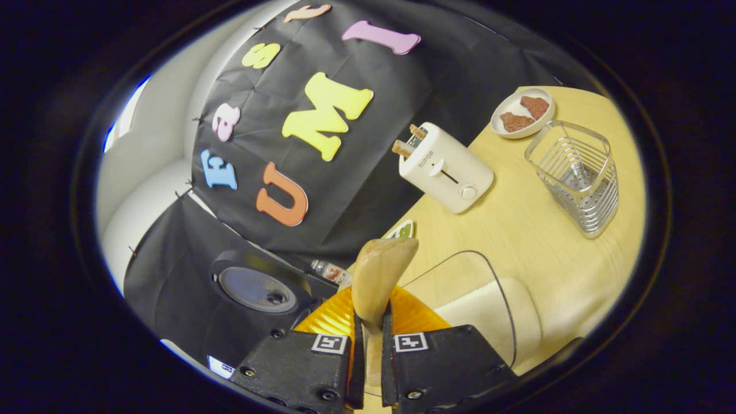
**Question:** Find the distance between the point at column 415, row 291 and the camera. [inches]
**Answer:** The point at column 415, row 291 sits about 13.7 inches away.

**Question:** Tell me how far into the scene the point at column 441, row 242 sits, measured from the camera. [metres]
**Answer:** Maybe 0.392 metres.

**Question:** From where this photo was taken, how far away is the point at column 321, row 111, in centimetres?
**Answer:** Around 60.6 centimetres.

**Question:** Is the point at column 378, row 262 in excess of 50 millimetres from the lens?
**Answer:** yes

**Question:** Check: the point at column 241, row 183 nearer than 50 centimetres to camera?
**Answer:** no

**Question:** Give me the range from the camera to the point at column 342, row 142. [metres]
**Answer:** It's roughly 0.658 metres from the lens.

